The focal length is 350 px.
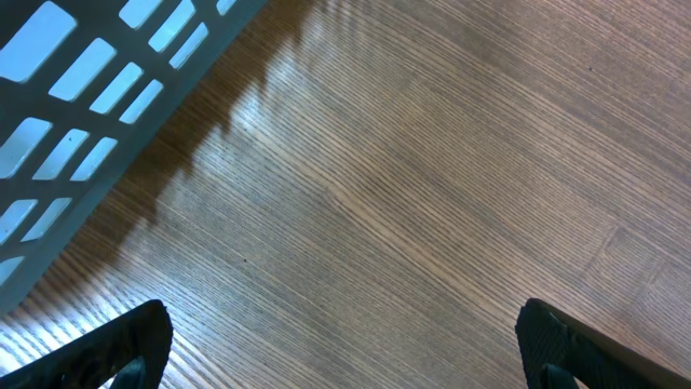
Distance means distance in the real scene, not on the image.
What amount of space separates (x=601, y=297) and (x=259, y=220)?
0.22 m

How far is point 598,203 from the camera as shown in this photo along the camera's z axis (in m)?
0.23

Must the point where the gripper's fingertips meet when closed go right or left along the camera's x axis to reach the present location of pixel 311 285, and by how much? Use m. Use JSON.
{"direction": "left", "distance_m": 0.021}

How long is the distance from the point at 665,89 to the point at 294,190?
255mm

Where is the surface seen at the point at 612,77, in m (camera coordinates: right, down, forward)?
(0.177, -0.079, 0.231)

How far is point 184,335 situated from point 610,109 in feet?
1.02

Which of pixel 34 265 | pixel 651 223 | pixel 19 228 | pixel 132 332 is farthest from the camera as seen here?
pixel 651 223

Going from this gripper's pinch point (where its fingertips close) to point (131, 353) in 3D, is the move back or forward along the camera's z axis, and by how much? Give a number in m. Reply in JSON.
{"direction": "back", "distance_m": 0.017}

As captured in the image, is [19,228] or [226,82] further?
[226,82]

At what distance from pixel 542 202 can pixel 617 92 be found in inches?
3.58

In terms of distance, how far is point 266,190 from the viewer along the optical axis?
222 millimetres

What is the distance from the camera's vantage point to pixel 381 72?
0.751 ft

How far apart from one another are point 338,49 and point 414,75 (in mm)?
52

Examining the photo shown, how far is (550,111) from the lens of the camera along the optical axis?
0.23m

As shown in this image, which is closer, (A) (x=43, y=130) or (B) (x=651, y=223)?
(A) (x=43, y=130)

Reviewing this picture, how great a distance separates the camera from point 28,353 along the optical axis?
0.695 ft

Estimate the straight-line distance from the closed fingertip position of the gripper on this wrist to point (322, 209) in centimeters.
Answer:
13.0

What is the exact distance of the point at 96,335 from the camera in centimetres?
7.1

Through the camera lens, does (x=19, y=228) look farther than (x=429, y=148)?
No

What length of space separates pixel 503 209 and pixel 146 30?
0.699 ft

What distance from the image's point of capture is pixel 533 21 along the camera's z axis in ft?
0.77

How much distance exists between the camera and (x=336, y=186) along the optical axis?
0.22 metres

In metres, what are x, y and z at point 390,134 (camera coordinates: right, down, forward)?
(0.028, -0.039, 0.226)

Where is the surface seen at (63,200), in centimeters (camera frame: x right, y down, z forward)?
(-14.8, 0.3, 18.1)

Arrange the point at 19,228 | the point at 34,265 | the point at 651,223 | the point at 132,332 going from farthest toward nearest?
the point at 651,223, the point at 34,265, the point at 19,228, the point at 132,332

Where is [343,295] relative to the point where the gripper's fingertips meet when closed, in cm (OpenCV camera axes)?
(-0.1, 2.8, 12.3)

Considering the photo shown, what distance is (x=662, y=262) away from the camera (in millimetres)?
223
